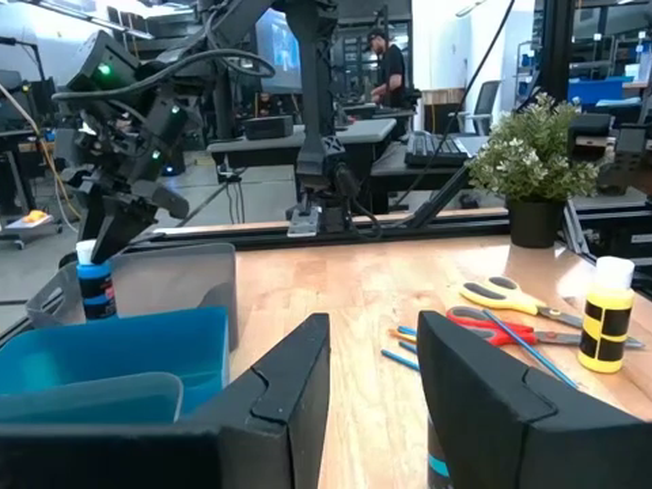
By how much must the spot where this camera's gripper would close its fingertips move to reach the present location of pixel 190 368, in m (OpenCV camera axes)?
(-0.136, 0.095, 0.297)

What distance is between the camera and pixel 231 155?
3.815 ft

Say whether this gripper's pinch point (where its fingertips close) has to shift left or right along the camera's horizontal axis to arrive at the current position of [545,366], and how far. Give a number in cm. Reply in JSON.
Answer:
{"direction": "right", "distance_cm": 18.7}

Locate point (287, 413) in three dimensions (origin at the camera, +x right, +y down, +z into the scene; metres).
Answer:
(-0.005, 0.023, 0.060)

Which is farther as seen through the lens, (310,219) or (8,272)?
(8,272)

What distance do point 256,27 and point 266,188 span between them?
1.340ft

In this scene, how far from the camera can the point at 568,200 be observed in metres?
0.635

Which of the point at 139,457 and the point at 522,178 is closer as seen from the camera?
the point at 139,457

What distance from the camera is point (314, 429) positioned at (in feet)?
0.265

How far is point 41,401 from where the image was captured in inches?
10.60

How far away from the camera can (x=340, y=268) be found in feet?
2.167

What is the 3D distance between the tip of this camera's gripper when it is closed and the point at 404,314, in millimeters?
410

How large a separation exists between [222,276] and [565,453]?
50.7 centimetres

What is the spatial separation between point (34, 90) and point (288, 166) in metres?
4.063

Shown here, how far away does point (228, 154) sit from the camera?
3.806 feet

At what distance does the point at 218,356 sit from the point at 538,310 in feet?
1.131

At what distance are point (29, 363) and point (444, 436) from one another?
405mm

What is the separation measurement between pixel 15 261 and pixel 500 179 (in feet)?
13.061

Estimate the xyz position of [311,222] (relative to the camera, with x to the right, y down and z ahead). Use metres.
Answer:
(-0.026, -0.040, 0.802)

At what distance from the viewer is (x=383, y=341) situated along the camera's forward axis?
45.5 cm

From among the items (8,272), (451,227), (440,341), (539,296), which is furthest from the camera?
(8,272)

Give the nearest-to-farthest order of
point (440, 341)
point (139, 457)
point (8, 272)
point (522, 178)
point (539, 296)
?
point (139, 457), point (440, 341), point (539, 296), point (522, 178), point (8, 272)

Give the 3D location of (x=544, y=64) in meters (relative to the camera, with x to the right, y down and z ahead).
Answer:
(0.338, -0.279, 0.678)

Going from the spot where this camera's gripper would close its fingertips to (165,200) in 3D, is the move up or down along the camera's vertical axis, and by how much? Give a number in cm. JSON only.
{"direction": "up", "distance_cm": 6.5}

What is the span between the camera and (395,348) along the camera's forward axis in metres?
0.441

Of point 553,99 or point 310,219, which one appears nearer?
point 553,99

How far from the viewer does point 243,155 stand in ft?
3.798
